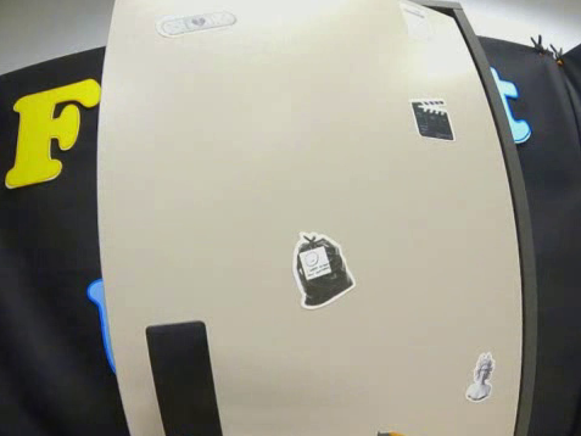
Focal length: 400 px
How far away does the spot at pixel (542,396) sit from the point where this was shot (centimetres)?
76.1 centimeters
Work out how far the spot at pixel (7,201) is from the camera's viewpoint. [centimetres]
77.3 centimeters
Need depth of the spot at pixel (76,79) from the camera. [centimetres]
85.1 centimeters
